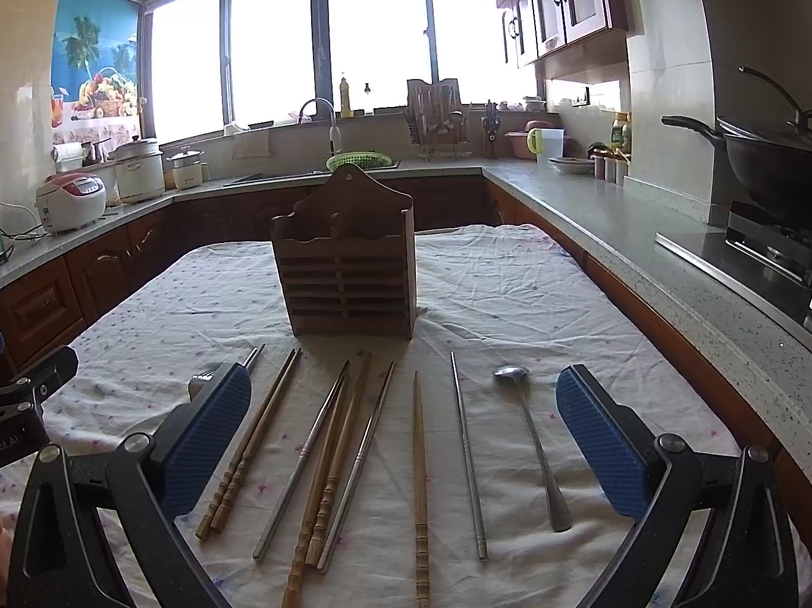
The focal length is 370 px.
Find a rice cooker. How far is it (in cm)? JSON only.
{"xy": [141, 179], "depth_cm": 143.1}
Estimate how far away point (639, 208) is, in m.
0.676
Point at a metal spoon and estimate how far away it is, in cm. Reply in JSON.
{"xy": [560, 520], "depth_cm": 17.0}
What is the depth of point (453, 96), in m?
1.669
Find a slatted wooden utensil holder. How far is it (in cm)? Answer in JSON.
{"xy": [342, 246], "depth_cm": 37.1}
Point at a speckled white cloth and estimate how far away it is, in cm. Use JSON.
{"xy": [501, 295], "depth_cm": 47.5}
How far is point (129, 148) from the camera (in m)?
1.364
